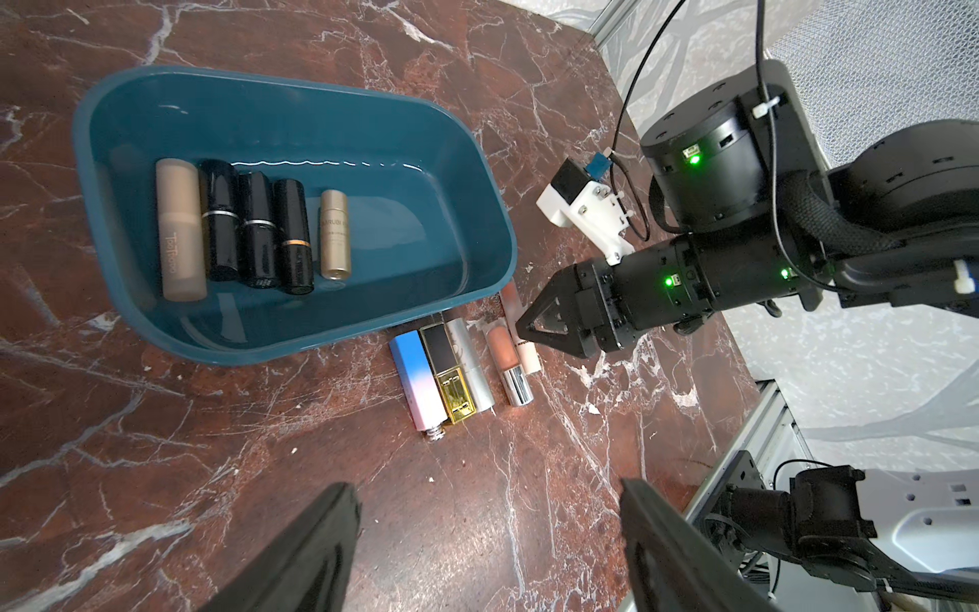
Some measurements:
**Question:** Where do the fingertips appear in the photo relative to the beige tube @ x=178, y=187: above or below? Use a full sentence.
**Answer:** In the photo, the fingertips are below the beige tube @ x=178, y=187.

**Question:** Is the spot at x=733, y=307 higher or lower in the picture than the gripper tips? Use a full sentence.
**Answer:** In the picture, the spot at x=733, y=307 appears higher than the gripper tips.

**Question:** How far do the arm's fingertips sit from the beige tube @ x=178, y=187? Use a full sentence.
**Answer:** The gap from the gripper tips to the beige tube @ x=178, y=187 is around 254 mm.

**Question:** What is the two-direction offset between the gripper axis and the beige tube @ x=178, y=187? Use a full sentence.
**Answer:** Aligning the claw with the beige tube @ x=178, y=187 in the gripper's own frame takes 192 mm left and 53 mm up.

